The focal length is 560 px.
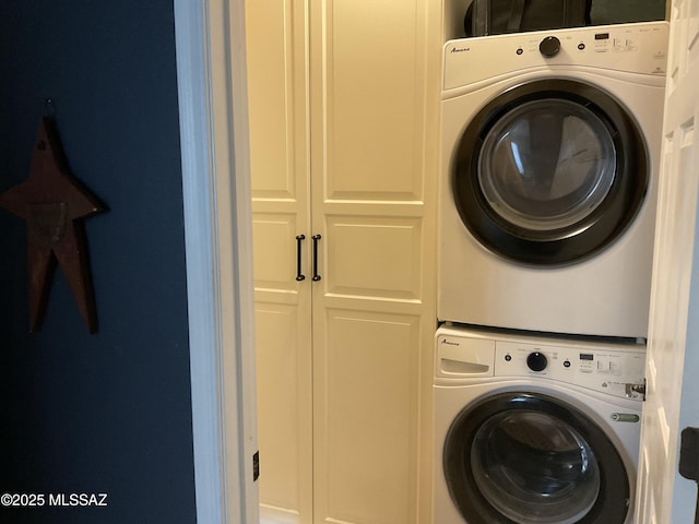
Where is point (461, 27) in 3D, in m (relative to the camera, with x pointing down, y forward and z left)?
(-0.85, 2.06, -0.41)

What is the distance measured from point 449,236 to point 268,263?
0.81 metres

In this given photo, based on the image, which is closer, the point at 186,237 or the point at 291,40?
the point at 186,237

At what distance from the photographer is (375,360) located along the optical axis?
85.4 inches

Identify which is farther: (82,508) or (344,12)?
(344,12)

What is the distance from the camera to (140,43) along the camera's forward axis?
3.15ft

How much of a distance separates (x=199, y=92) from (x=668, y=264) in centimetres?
88

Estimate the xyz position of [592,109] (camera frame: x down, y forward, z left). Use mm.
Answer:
(-429, 1588, -684)

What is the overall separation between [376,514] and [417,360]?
0.67 meters

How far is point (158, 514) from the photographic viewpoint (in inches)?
42.3

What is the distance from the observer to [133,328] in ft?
3.42

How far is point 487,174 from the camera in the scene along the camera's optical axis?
175cm

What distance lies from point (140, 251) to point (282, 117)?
1294 mm

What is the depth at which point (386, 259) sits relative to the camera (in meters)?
2.12

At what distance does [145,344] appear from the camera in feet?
3.40

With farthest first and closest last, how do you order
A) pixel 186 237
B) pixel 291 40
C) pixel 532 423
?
1. pixel 291 40
2. pixel 532 423
3. pixel 186 237

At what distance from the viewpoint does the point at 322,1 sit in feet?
6.73

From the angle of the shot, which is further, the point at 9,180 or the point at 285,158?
the point at 285,158

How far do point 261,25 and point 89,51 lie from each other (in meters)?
1.27

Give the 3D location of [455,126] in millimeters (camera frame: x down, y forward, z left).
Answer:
(-419, 1739, -328)

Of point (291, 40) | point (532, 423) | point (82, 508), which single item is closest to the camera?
point (82, 508)

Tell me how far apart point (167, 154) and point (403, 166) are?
1.21 metres

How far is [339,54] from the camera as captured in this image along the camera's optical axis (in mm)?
2072
